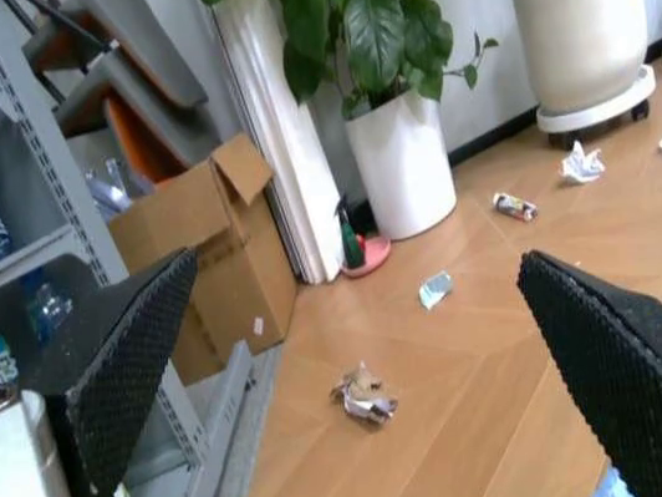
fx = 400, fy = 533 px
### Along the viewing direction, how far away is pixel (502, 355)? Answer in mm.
It's 876 mm away.

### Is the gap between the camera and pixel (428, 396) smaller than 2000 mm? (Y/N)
Y.

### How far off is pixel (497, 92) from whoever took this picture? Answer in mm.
Approximately 1900 mm.

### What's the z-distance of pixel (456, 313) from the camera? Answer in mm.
It's roughly 1068 mm from the lens.

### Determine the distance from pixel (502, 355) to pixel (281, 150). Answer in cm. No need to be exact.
I'd say 92 cm.

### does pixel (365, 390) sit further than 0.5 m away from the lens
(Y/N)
Y.

